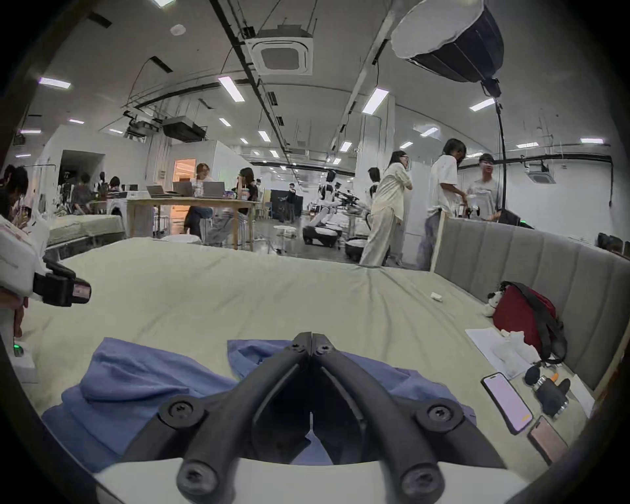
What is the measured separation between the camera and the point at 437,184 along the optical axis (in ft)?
4.51

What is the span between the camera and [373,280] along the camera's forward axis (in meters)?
0.75

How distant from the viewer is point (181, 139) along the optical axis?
194.83 inches

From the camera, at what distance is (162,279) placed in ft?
1.56

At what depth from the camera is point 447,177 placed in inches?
50.12

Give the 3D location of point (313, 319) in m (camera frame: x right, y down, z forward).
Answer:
(-0.003, 0.164, 0.434)

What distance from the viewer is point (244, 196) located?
2.09 meters

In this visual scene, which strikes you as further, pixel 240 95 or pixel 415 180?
pixel 240 95

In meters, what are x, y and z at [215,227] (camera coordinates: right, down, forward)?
(-1.344, -0.337, 2.277)

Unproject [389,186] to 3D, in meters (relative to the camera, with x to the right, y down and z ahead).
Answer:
(0.804, -0.716, 1.843)

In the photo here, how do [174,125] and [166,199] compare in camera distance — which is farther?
[174,125]

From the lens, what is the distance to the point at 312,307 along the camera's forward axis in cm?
48.7

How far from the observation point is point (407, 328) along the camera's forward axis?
418 mm

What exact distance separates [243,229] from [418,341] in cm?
268.1

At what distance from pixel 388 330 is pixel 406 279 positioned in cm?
47.2

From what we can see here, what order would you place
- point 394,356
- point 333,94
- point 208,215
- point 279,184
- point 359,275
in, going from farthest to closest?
point 279,184 → point 333,94 → point 208,215 → point 359,275 → point 394,356

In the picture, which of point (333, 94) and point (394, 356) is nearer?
point (394, 356)

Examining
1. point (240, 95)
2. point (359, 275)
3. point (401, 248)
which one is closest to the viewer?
point (359, 275)

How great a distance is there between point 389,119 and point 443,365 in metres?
6.76

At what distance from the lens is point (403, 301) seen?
580mm

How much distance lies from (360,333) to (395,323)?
11.9 centimetres

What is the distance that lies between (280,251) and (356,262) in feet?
3.89

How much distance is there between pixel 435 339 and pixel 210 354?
49.4 cm
